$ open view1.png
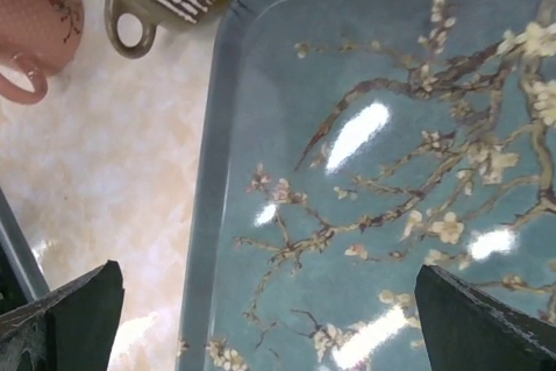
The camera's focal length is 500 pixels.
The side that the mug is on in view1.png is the left.
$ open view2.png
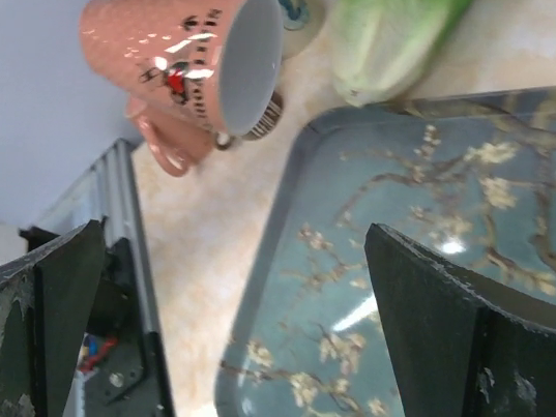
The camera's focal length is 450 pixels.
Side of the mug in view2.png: left.
